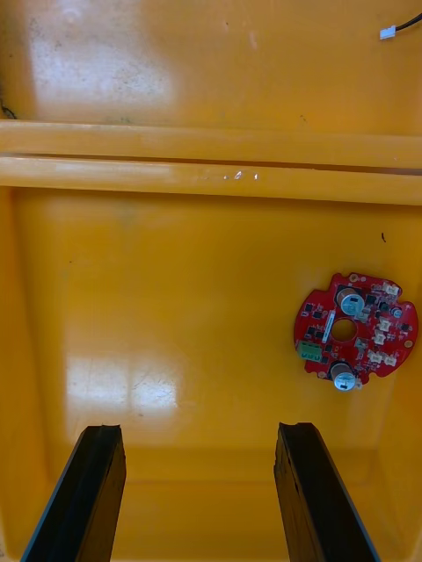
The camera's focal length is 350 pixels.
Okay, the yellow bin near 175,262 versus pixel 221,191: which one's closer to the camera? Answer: Pixel 221,191 is in front.
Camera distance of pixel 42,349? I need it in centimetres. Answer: Looks like 27.8 centimetres.
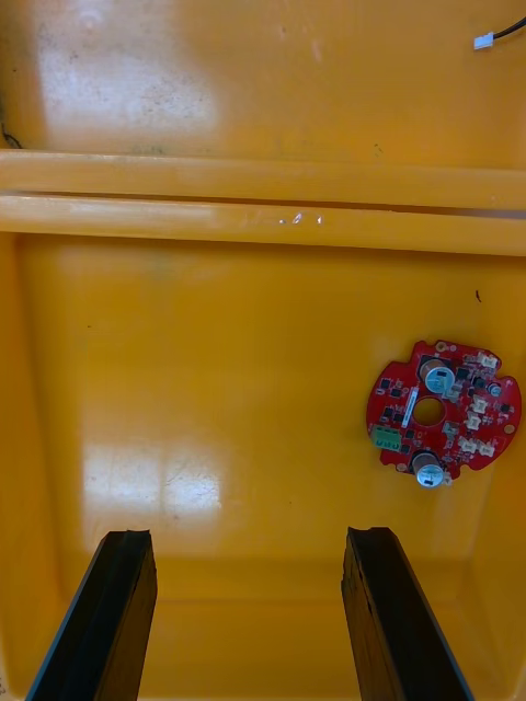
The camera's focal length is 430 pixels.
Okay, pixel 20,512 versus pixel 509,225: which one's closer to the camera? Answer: Pixel 509,225 is in front.
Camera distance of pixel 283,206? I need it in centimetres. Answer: Looks like 17.5 centimetres.
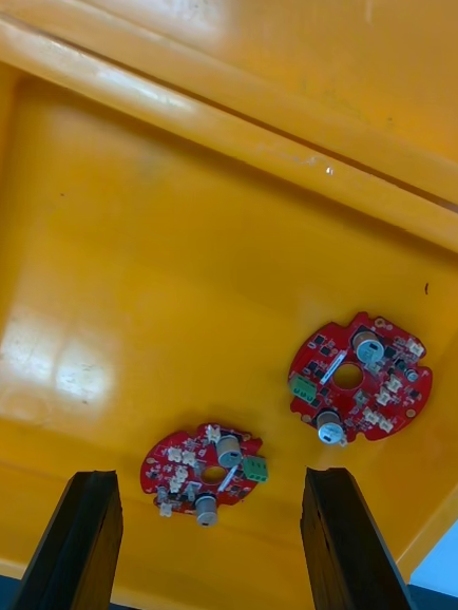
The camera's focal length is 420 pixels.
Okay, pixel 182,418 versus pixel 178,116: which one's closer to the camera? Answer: Pixel 178,116 is in front.
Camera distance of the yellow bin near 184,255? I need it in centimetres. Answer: Looks like 25.3 centimetres.
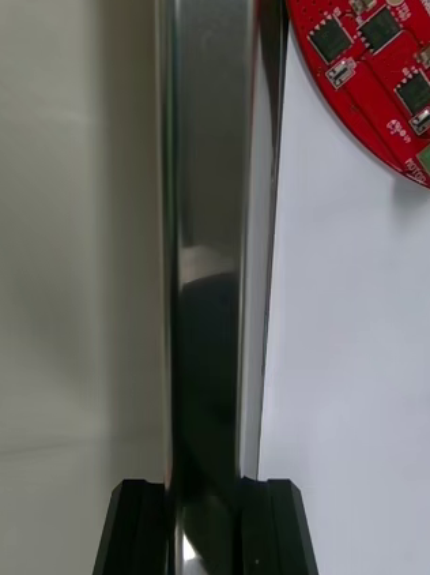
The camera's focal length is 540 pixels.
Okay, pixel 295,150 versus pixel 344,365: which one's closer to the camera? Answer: Pixel 295,150 is in front.
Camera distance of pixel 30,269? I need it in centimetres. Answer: Looks like 10.4 centimetres.
